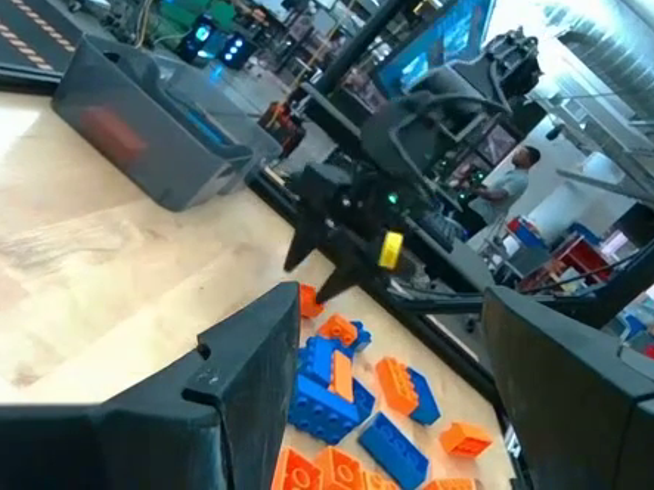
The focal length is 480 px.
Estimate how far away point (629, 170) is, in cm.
477.1
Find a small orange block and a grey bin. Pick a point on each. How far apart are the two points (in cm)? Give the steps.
Small orange block: pixel (465, 439), depth ≈ 53.6 cm
Grey bin: pixel (140, 104), depth ≈ 48.5 cm
Difference in the image plane ≈ 50.0 cm
Depth difference = 53.6 − 48.5 = 5.1 cm
Total distance = √(difference in the image plane² + depth difference²) = √(50.0² + 5.1²) = 50.3 cm
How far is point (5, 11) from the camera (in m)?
2.774
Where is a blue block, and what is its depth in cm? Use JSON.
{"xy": [384, 440], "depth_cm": 42.4}
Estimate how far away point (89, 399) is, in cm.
27.3
